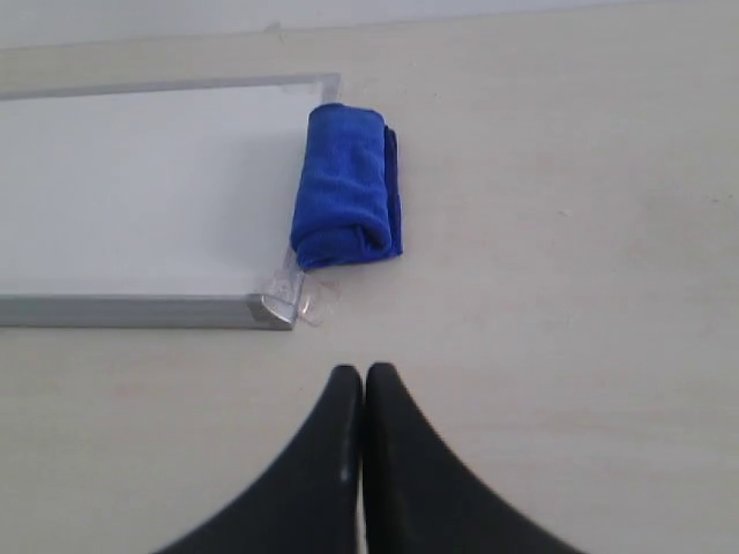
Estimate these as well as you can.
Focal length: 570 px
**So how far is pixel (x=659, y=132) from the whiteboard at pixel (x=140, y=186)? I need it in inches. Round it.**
around 17 in

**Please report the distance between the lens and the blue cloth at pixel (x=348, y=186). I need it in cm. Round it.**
around 42 cm

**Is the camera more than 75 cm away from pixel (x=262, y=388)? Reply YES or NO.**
NO

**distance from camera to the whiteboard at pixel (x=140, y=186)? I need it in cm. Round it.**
around 50 cm

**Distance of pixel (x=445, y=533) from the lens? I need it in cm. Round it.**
around 6 cm

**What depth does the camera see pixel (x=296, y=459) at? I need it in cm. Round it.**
around 8 cm

